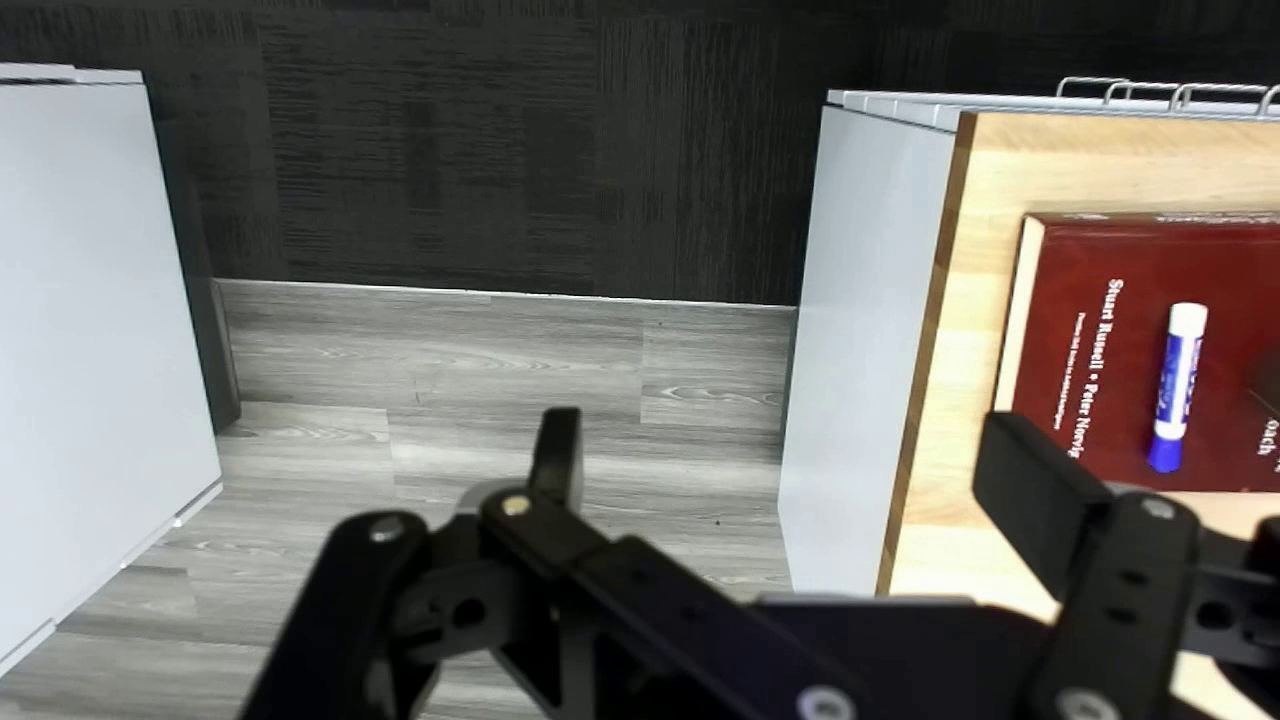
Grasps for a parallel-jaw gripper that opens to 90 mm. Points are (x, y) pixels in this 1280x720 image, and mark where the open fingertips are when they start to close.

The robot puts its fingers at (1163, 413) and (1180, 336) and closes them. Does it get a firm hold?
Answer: No

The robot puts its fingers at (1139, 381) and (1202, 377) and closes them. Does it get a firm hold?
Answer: Yes

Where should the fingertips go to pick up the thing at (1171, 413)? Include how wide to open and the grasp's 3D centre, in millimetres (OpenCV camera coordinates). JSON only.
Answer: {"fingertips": [[1141, 391], [1197, 387]], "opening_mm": 36, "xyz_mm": [361, 20, 506]}

